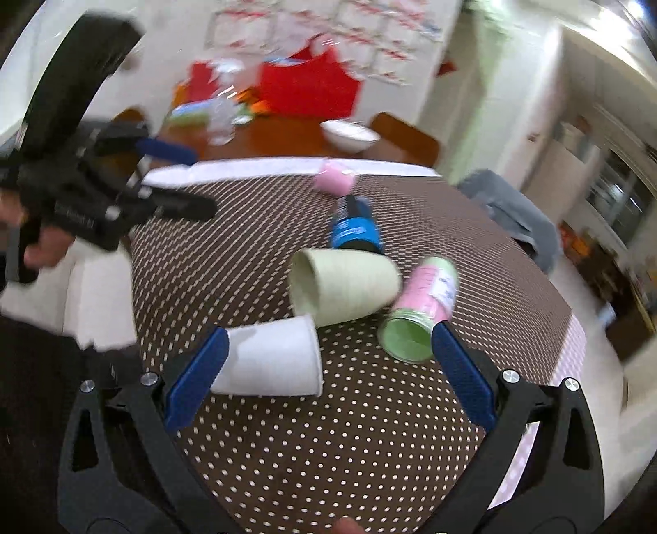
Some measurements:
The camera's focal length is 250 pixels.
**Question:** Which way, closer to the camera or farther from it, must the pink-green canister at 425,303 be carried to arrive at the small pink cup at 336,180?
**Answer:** farther

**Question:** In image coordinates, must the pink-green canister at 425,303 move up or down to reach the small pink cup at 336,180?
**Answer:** up

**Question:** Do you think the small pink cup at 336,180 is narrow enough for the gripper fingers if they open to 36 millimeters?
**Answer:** no

